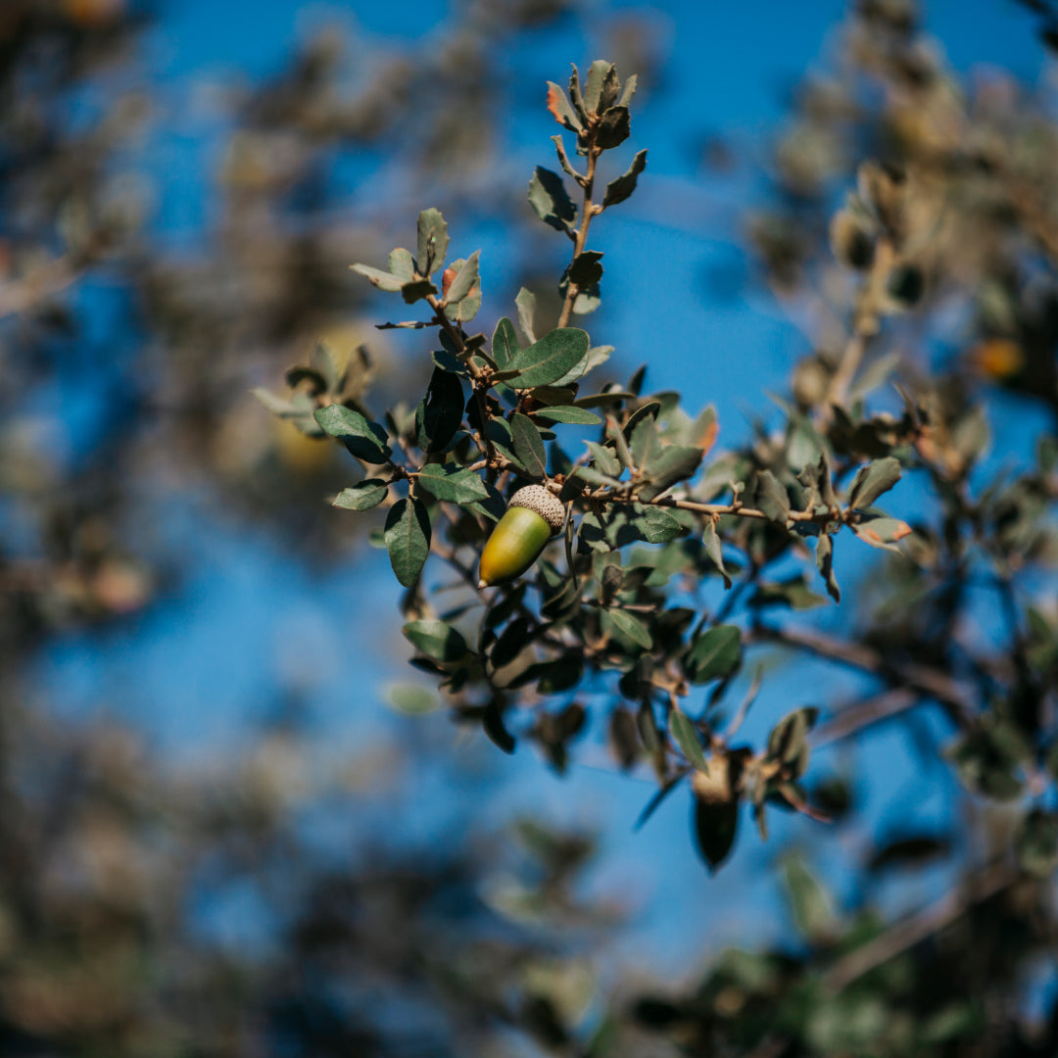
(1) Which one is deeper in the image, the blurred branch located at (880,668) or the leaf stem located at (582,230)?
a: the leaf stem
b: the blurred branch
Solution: b: the blurred branch
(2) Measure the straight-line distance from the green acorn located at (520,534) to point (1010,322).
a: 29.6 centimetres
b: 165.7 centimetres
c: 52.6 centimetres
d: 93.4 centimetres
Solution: a: 29.6 centimetres
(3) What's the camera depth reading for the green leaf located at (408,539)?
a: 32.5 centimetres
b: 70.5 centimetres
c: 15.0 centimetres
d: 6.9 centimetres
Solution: a: 32.5 centimetres
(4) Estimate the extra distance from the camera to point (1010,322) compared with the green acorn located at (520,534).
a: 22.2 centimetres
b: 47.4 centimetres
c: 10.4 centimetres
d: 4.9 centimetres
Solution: a: 22.2 centimetres
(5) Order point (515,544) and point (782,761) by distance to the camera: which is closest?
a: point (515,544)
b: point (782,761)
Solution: a: point (515,544)
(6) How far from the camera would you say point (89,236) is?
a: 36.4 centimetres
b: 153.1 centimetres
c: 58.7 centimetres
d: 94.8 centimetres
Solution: c: 58.7 centimetres
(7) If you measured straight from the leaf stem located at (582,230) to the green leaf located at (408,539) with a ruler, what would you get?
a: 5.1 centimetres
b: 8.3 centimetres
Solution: b: 8.3 centimetres
